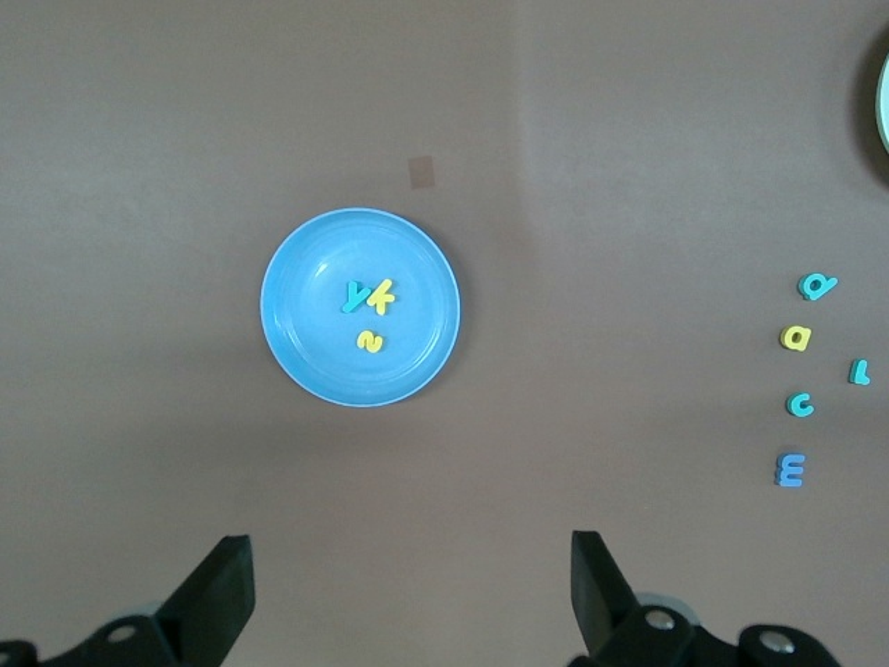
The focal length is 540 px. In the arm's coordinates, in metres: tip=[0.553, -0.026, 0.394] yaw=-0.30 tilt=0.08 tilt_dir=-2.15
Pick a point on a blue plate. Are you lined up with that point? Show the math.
Blue plate: at (414, 349)
Where the gripper would land: (447, 337)
Error right in the image ≈ -0.034 m
Error up in the image ≈ -0.014 m
Image right, in the arm's axes = (cos(yaw), sin(yaw)) = (cos(-0.30), sin(-0.30)) = (0.955, -0.296)
Image up, in the arm's axes = (-sin(yaw), cos(yaw)) = (0.296, 0.955)
Move = error right × image right + error up × image up = -0.034 × (0.955, -0.296) + (-0.014) × (0.296, 0.955) = (-0.037, -0.003) m
Target = tip + move = (0.553, -0.026) + (-0.037, -0.003) = (0.516, -0.029) m
Distance to move = √((-0.037)² + (-0.003)²) = 0.037 m
Lined up (within 0.02 m)? 0.037 ≥ 0.02, so no
